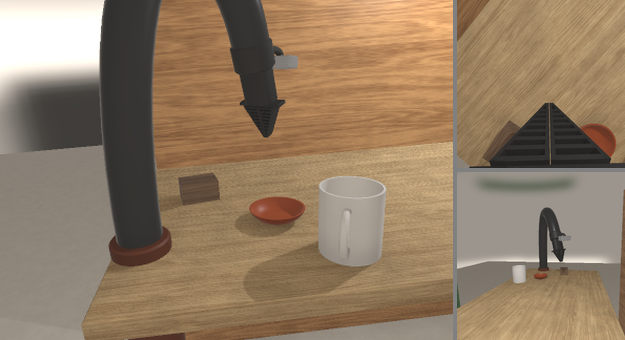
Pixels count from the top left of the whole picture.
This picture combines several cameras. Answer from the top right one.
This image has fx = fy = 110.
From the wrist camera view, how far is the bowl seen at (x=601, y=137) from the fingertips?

7.4 in

